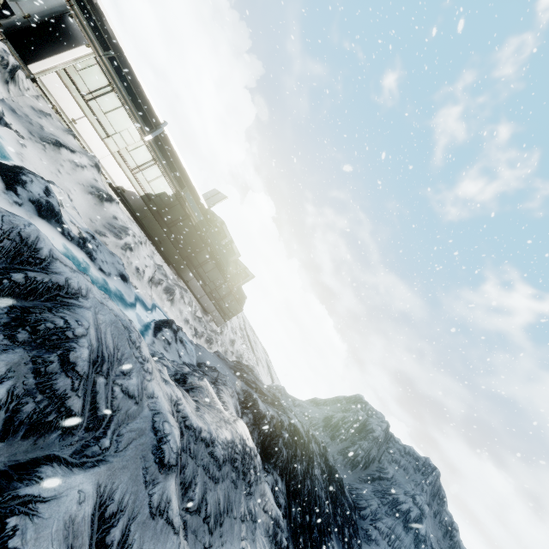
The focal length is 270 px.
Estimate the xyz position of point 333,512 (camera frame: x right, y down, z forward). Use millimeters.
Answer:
(3739, 15149, 17469)

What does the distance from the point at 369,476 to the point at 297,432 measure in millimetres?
19332

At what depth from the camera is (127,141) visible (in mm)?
14336

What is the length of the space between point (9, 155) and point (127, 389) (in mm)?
8800

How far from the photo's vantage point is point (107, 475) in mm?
2117

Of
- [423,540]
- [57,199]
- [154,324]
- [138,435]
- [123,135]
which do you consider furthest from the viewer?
[423,540]

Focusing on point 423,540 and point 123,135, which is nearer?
point 123,135

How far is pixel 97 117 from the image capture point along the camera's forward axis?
1331cm

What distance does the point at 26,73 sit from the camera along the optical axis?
11.1m

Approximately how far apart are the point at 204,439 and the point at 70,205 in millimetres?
9208

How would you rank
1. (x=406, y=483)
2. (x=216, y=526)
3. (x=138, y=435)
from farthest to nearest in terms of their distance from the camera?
1. (x=406, y=483)
2. (x=216, y=526)
3. (x=138, y=435)

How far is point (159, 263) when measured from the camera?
16297 millimetres

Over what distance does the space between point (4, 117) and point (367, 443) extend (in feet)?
115

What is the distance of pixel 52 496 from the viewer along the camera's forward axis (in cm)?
167

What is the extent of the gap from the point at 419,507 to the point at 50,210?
3119 cm

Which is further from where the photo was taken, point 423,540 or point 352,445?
point 352,445

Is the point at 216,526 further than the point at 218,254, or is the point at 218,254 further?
the point at 218,254

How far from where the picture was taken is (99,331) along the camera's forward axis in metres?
2.75

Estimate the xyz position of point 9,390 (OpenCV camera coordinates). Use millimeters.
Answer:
(-1806, 793, 1873)

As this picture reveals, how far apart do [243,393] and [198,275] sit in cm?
1032

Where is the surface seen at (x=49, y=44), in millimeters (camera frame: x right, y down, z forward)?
(-9536, -9754, 11625)

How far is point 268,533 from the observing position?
658 centimetres

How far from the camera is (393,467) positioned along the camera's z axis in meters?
28.2
